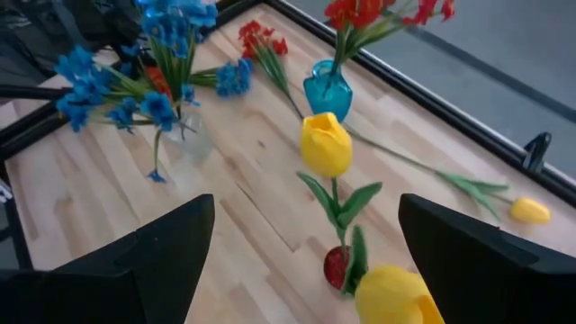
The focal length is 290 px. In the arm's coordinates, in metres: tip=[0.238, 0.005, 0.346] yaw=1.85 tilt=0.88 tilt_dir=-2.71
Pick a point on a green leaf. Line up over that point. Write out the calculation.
Green leaf: at (356, 269)
Going straight down, the gripper lands at: (336, 283)
Offset right in the image ≈ 0.018 m
Offset up in the image ≈ -0.003 m
Image right, in the arm's axes = (cos(yaw), sin(yaw)) = (cos(1.85), sin(1.85)) = (-0.276, 0.961)
Image up, in the arm's axes = (-sin(yaw), cos(yaw)) = (-0.961, -0.276)
Move = offset right × image right + offset up × image up = 0.018 × (-0.276, 0.961) + (-0.003) × (-0.961, -0.276) = (-0.002, 0.018) m
Target = tip + move = (0.238, 0.005) + (-0.002, 0.018) = (0.236, 0.023) m
Length of the move = √((-0.002)² + 0.018²) = 0.018 m
Lined up already (within 0.02 m)? 0.018 < 0.02, so yes
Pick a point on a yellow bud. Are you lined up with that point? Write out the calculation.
Yellow bud: at (325, 139)
Going straight down, the gripper lands at: (336, 283)
Offset right in the image ≈ 0.005 m, ignoring height (the point only appears left of the landing spot because of the viewpoint)
Offset up in the image ≈ 0.057 m
Image right, in the arm's axes = (cos(yaw), sin(yaw)) = (cos(1.85), sin(1.85)) = (-0.276, 0.961)
Image up, in the arm's axes = (-sin(yaw), cos(yaw)) = (-0.961, -0.276)
Move = offset right × image right + offset up × image up = 0.005 × (-0.276, 0.961) + 0.057 × (-0.961, -0.276) = (-0.056, -0.011) m
Target = tip + move = (0.238, 0.005) + (-0.056, -0.011) = (0.182, -0.006) m
Length of the move = √((-0.056)² + (-0.011)²) = 0.057 m
Lined up (within 0.02 m)? 0.057 ≥ 0.02, so no
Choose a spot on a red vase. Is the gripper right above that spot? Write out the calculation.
Red vase: at (335, 264)
Going straight down, the gripper lands at: (336, 283)
Offset right in the image ≈ -0.001 m
Offset up in the image ≈ 0.020 m
Image right, in the arm's axes = (cos(yaw), sin(yaw)) = (cos(1.85), sin(1.85)) = (-0.276, 0.961)
Image up, in the arm's axes = (-sin(yaw), cos(yaw)) = (-0.961, -0.276)
Move = offset right × image right + offset up × image up = -0.001 × (-0.276, 0.961) + 0.020 × (-0.961, -0.276) = (-0.019, -0.006) m
Target = tip + move = (0.238, 0.005) + (-0.019, -0.006) = (0.219, -0.001) m
Length of the move = √((-0.019)² + (-0.006)²) = 0.01992 m
Lined up (within 0.02 m)? 0.01992 < 0.02, so yes
